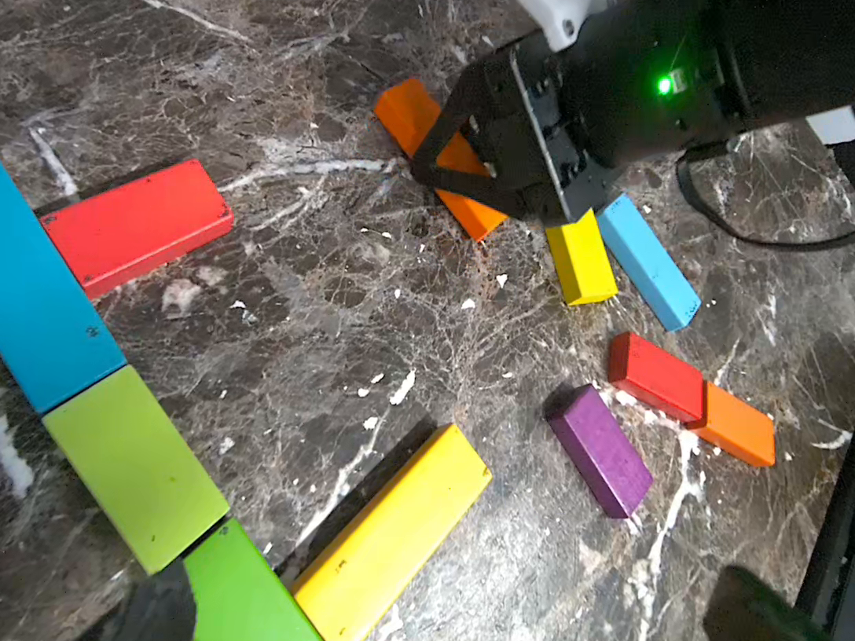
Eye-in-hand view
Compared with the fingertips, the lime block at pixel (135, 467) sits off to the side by 0.101 m left.
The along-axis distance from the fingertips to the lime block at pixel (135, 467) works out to 0.071 m.
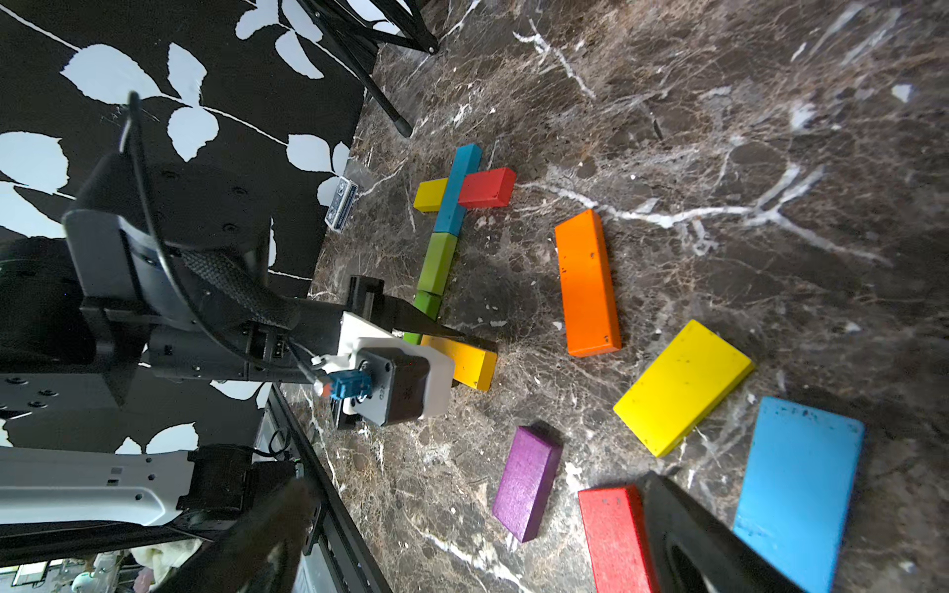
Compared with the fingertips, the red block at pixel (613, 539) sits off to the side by 0.072 m right.
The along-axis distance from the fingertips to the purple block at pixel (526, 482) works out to 0.080 m.
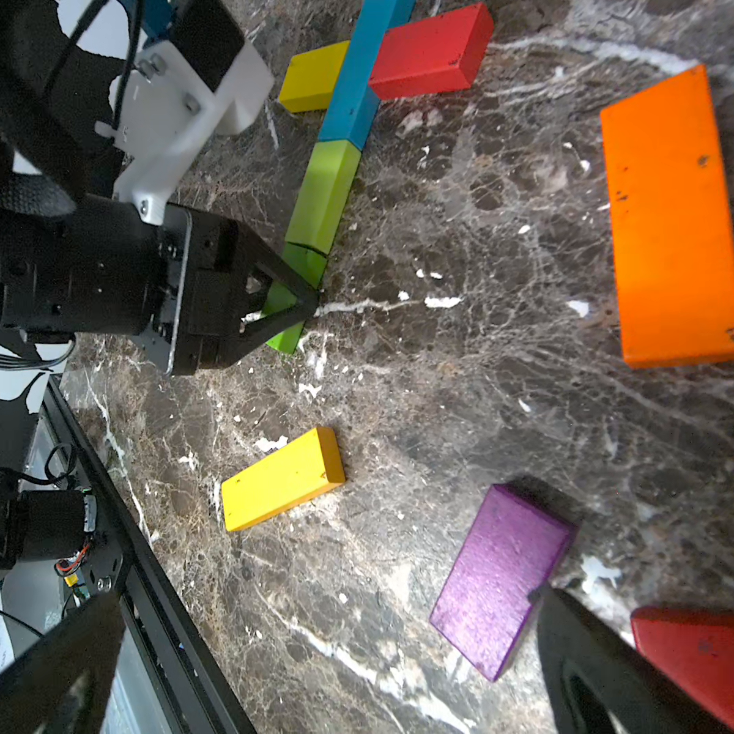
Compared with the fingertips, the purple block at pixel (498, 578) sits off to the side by 0.063 m right.
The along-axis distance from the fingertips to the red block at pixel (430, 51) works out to 0.193 m.
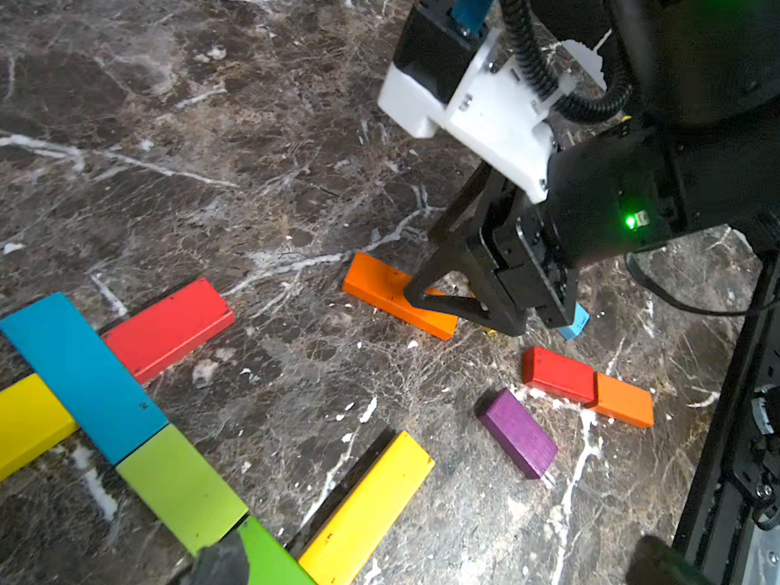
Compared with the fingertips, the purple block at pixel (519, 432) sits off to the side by 0.065 m right.
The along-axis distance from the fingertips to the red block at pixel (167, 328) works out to 0.138 m.
